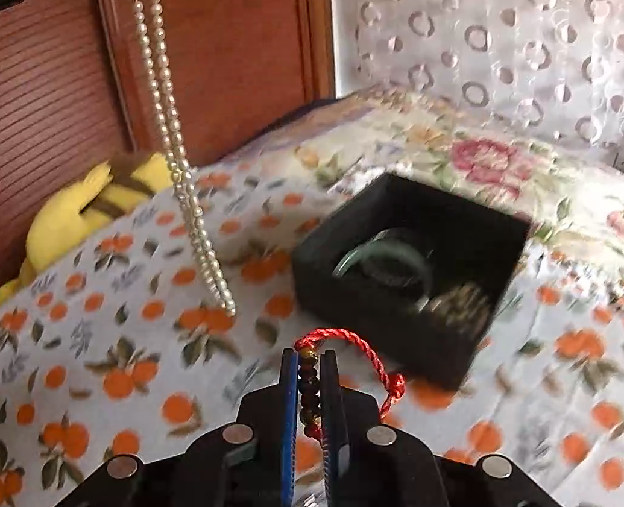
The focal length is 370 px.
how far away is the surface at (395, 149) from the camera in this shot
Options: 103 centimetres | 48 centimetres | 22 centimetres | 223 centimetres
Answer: 103 centimetres
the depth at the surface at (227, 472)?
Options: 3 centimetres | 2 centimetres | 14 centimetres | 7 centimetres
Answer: 7 centimetres
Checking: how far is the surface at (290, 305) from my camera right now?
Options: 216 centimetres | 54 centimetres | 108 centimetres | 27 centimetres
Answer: 27 centimetres
